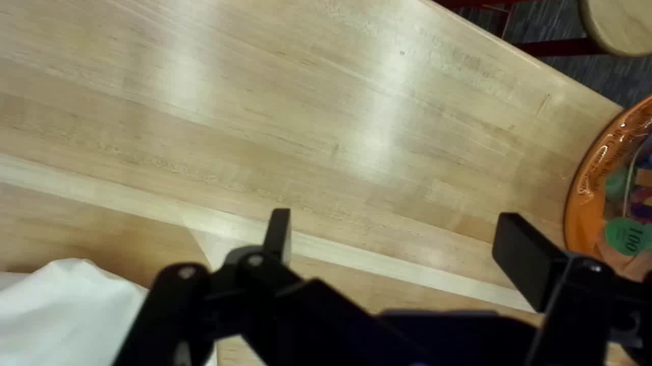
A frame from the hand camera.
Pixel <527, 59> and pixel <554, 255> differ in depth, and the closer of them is pixel <554, 255>.
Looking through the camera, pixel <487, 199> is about 451 mm away.
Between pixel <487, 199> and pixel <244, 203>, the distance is 286 mm.
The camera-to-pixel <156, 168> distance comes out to 347 mm.
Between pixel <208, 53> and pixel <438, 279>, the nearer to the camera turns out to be pixel <208, 53>.
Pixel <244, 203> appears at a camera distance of 380 mm.
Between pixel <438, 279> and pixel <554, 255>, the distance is 372 mm.
